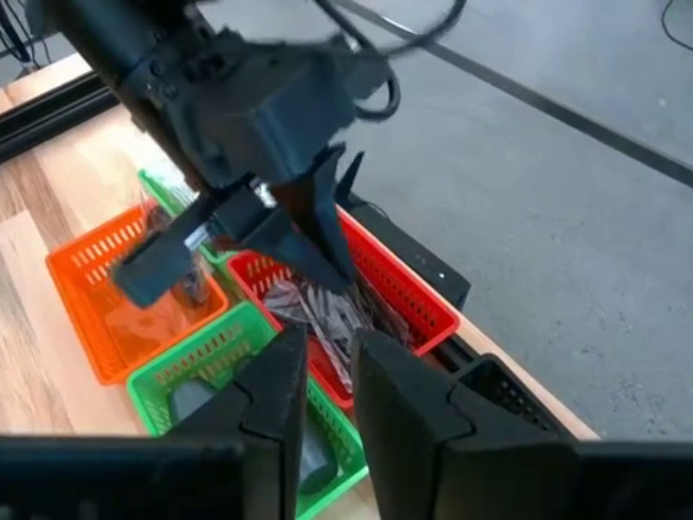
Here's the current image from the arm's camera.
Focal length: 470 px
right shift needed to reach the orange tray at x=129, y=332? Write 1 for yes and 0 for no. 0
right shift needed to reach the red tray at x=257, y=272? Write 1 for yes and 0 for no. 0
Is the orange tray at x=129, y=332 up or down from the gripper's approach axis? Go down.
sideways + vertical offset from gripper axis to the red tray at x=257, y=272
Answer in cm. Move 3 centimeters to the left and 9 centimeters down.
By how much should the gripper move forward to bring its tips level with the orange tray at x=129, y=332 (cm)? Something like 28 centimeters.
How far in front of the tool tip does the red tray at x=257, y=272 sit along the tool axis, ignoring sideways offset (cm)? Approximately 27 centimeters.
